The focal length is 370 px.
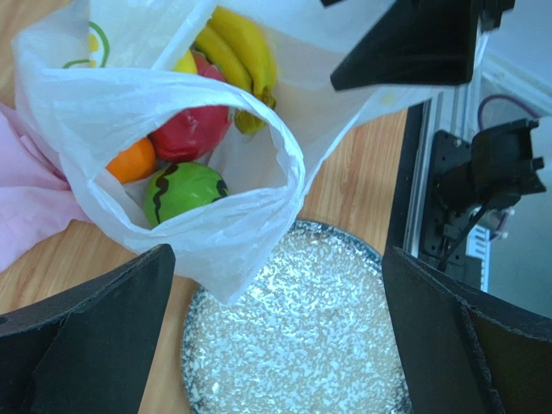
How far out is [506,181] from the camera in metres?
0.41

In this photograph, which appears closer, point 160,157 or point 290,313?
point 160,157

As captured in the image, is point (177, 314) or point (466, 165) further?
point (466, 165)

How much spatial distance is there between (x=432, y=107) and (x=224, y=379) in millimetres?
488

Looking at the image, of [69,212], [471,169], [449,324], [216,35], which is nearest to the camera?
[449,324]

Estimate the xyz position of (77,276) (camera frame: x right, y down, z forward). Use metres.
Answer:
(-0.193, 0.067, 0.361)

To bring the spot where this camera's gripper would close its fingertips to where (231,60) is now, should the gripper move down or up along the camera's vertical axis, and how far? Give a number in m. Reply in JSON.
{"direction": "up", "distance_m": 0.189}

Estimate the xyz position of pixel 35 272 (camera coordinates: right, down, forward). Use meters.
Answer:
(-0.227, 0.062, 0.351)

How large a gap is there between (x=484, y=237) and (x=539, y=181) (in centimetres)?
16.0

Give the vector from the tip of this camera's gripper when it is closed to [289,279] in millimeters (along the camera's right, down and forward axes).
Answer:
(15, 61, 271)

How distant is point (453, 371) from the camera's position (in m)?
0.09

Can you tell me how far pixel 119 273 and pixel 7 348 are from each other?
2.06 inches

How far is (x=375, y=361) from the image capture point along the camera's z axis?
1.398 ft

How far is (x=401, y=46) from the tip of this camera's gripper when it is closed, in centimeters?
13.4

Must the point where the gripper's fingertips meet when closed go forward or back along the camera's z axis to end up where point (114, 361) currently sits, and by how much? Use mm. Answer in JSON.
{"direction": "back", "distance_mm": 52}

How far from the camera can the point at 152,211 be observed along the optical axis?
1.125 ft

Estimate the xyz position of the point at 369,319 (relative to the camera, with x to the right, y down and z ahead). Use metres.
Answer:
(0.111, 0.134, 0.439)

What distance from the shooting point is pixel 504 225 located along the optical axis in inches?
21.67

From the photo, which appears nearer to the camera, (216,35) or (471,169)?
(216,35)

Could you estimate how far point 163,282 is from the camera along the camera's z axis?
13.7cm

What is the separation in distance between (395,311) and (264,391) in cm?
29.4

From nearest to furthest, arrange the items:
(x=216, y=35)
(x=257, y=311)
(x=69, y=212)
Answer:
(x=69, y=212)
(x=257, y=311)
(x=216, y=35)

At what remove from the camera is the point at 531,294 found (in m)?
0.54

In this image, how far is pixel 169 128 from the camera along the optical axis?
1.160 ft

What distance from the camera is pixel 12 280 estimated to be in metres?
0.34

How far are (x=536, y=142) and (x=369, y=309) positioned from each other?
0.26 m

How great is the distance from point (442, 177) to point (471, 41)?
364 mm
